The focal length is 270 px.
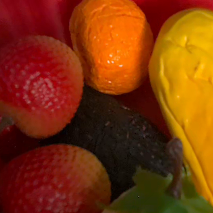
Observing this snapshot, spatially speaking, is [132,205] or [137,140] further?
[137,140]

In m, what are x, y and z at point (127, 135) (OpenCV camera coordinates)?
(0.011, 0.013, 0.131)

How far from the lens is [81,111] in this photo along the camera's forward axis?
0.448 feet

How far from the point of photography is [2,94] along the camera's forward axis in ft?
0.36

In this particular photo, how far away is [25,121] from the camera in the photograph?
0.11 m

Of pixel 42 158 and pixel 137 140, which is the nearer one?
pixel 42 158

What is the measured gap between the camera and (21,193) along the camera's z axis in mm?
100

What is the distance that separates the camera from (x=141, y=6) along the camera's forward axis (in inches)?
6.29

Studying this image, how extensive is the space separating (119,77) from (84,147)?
35 mm

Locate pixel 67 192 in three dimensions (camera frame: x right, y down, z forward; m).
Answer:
(-0.012, 0.028, 0.100)

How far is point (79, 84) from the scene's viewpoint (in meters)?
0.12

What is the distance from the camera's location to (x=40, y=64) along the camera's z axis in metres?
0.11

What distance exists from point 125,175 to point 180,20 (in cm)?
7.0

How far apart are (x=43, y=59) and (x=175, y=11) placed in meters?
0.08

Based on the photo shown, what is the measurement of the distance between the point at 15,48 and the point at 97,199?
63mm

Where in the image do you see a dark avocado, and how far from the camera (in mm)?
[118, 134], 132 mm

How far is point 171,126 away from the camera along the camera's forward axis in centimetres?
11.9
